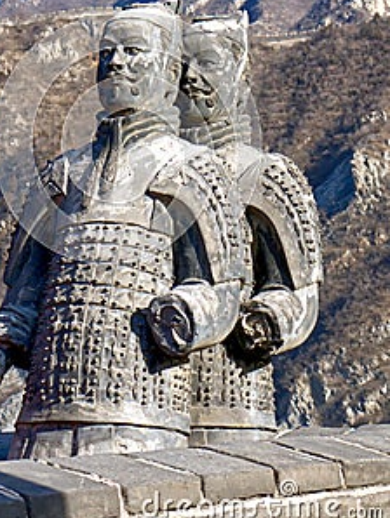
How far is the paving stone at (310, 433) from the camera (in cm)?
641.4
